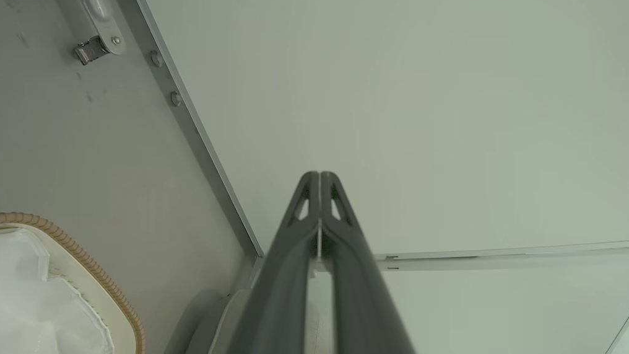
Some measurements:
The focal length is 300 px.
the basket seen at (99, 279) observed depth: 15.1 inches.
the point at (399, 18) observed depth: 21.0 inches.
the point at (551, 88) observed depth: 22.0 inches.
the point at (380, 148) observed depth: 27.8 inches.
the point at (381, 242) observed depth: 35.3 inches.
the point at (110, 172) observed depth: 22.4 inches.
